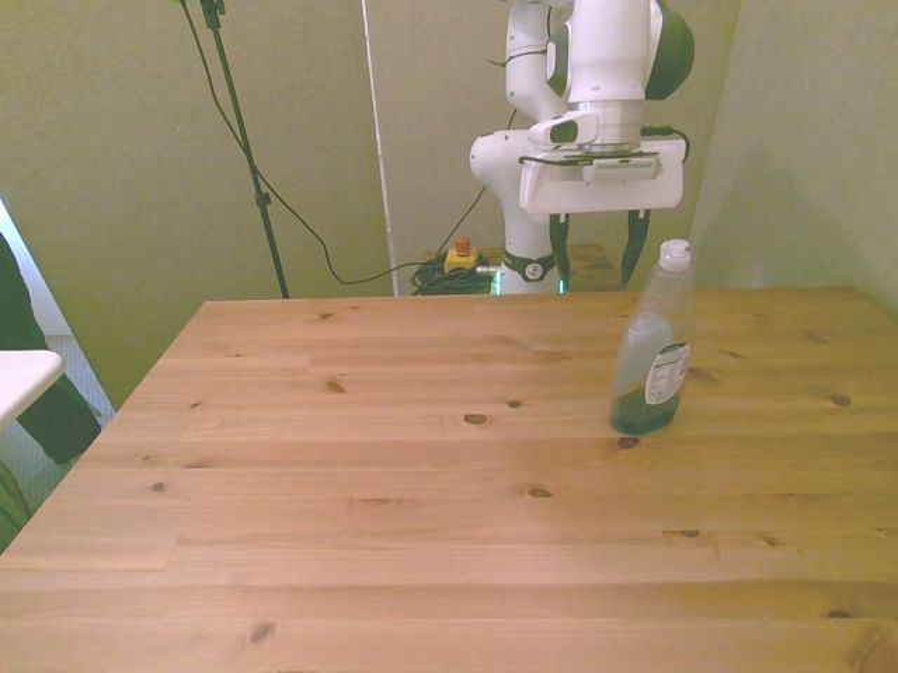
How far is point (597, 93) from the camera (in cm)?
61.0
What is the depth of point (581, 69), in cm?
61.6
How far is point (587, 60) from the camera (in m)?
0.60
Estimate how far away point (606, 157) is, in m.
0.64
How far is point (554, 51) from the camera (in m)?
0.66
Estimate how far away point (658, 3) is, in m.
0.72
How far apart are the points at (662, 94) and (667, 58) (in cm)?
4.7
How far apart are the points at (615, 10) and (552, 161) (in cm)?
16.2
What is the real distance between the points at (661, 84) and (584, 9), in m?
0.16
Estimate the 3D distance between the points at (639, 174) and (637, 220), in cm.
5.8
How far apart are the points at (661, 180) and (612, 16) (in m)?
0.19
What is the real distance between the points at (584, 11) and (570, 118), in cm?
10.7
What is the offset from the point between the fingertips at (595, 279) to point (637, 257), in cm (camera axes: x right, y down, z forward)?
4.9, -2.7, -1.8
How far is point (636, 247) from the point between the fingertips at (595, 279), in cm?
6.4
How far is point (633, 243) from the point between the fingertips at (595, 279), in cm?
6.5
